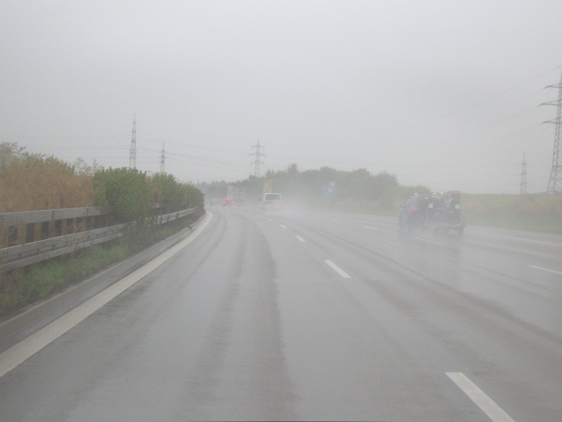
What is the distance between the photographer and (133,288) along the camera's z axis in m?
19.1

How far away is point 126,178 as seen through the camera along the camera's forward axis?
29.0 m

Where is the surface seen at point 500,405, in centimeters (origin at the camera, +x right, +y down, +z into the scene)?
(161, 142, 884)

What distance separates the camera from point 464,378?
397 inches

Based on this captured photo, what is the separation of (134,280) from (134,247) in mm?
5557

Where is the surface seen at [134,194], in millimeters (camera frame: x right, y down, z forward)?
(-3507, -388, 28763)

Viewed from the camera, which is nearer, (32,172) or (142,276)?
(142,276)

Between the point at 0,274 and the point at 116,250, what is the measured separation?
10442mm

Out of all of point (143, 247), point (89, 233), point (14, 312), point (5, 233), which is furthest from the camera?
point (143, 247)

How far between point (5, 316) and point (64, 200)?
7.49 m

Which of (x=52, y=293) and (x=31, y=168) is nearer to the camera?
(x=52, y=293)

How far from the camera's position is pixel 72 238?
18968 millimetres

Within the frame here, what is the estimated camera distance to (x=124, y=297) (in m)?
17.3

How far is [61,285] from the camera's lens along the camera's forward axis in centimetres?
1613

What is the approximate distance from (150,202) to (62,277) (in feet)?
43.4

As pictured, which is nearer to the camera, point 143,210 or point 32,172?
point 32,172

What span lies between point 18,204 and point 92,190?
407 inches

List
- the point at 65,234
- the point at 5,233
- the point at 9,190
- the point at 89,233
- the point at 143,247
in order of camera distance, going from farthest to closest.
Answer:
the point at 143,247
the point at 65,234
the point at 89,233
the point at 9,190
the point at 5,233

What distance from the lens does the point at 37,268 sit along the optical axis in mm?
18838

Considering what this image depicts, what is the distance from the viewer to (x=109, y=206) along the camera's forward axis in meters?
27.5

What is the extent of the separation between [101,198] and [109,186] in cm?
39

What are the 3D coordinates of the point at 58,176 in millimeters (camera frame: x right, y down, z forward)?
(-4551, -696, 24631)

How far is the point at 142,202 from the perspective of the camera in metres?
28.5
